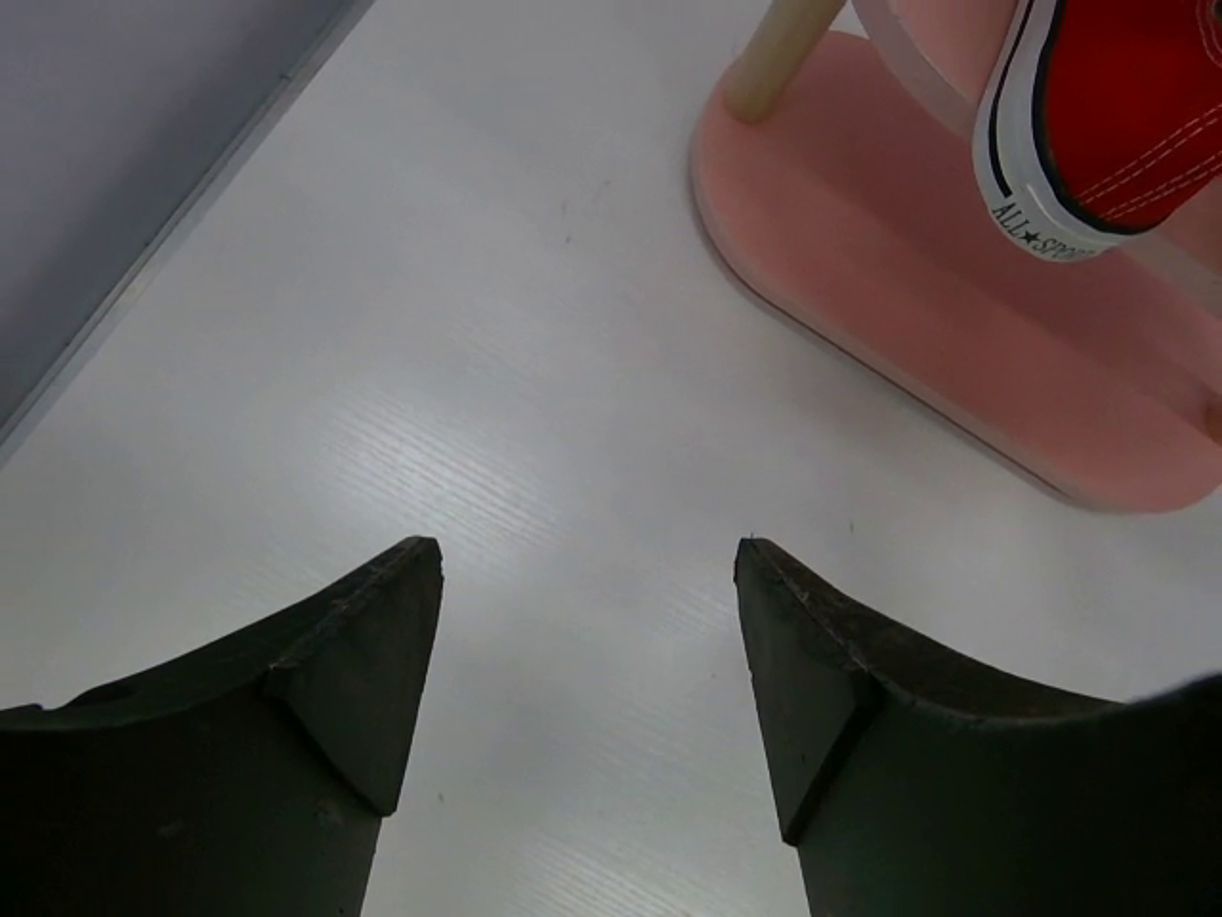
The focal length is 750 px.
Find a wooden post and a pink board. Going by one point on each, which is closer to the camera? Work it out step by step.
Wooden post: pixel (791, 29), depth ≈ 35.5 cm
Pink board: pixel (842, 209), depth ≈ 42.9 cm
Comparison: 35.5 < 42.9
Closer to the camera: wooden post
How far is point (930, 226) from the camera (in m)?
0.440
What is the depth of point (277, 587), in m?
0.363
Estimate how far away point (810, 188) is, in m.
0.427
